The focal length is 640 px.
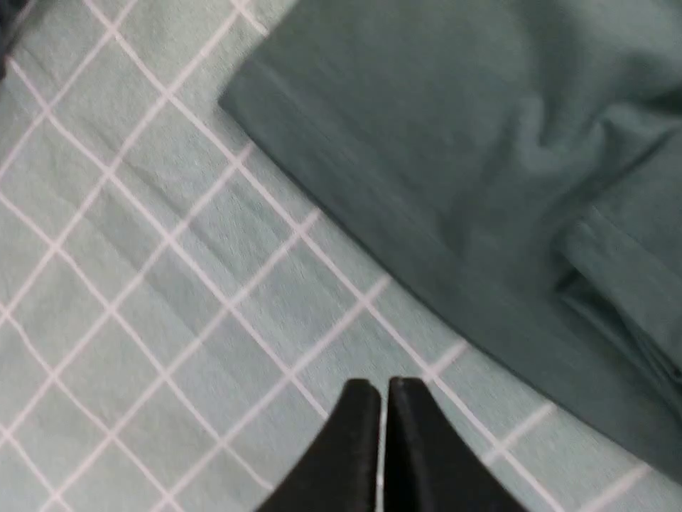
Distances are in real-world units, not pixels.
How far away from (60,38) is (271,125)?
10.8 cm

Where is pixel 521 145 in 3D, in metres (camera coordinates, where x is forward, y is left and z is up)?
(0.241, -0.068, 0.042)

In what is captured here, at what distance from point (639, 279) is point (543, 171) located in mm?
53

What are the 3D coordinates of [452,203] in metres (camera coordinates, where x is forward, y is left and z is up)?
(0.252, -0.044, 0.021)

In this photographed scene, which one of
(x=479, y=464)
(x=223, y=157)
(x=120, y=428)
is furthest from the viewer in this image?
(x=120, y=428)

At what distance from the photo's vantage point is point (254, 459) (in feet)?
0.960

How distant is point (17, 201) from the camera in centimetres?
31.4

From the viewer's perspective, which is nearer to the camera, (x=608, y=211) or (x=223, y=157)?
(x=608, y=211)

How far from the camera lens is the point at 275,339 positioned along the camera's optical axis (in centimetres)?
28.2

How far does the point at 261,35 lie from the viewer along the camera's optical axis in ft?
0.880

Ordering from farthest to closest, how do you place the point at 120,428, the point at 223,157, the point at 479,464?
the point at 120,428 → the point at 223,157 → the point at 479,464

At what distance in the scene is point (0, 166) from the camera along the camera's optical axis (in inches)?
12.35

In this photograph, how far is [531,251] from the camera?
0.245 meters

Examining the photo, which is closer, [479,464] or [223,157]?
[479,464]

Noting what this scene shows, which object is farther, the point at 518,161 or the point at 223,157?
the point at 223,157

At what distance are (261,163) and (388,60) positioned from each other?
6.9 cm

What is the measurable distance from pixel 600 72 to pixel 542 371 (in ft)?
0.376

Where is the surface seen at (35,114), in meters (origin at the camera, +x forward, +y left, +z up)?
(0.304, 0.140, 0.065)

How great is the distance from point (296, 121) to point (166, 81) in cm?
6.2

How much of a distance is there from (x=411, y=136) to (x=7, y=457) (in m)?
0.264

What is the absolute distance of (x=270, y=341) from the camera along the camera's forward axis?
0.283 m

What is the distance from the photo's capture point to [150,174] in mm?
290

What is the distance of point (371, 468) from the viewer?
0.084m
